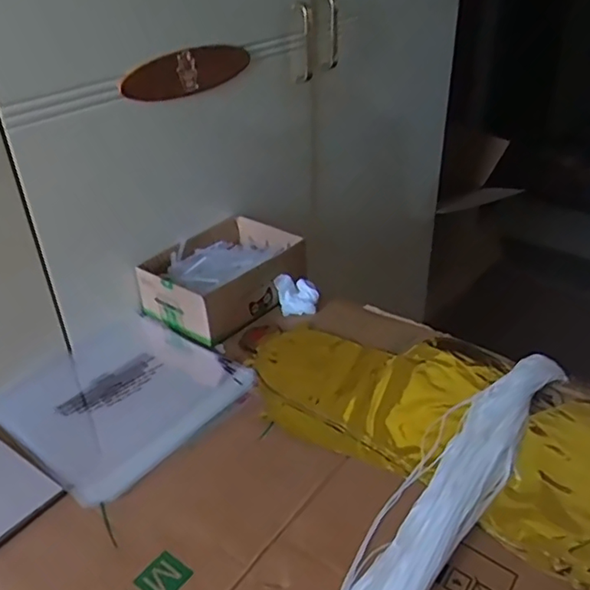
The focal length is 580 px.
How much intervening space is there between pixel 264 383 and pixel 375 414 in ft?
0.420

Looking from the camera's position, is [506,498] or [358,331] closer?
[506,498]

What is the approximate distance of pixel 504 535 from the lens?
47.7cm

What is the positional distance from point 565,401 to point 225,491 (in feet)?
1.195

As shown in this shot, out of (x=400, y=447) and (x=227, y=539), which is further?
(x=400, y=447)

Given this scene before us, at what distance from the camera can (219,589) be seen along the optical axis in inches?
17.24

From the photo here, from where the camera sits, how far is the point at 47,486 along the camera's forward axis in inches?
20.32

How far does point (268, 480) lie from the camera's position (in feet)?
1.710

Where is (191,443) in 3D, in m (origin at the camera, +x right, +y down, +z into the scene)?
(-0.098, 0.142, 0.556)

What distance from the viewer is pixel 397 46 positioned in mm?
1261

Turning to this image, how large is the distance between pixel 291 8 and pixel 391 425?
58.0 cm

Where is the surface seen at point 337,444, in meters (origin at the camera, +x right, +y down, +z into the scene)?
(0.041, 0.143, 0.558)

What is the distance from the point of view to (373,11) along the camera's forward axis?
1.236 meters

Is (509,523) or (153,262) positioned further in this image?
(153,262)

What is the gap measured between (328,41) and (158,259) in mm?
426

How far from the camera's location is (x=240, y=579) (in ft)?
1.457

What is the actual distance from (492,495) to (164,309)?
42.5cm

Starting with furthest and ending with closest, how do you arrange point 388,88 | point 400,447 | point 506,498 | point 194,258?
1. point 388,88
2. point 194,258
3. point 400,447
4. point 506,498

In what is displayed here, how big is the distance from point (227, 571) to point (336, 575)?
0.276 feet

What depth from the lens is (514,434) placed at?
0.548 metres

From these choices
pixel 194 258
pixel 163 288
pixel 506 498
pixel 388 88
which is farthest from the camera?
pixel 388 88

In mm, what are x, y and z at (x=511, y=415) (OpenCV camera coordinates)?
(209, 117, 563)

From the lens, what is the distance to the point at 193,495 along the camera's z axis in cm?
50.7
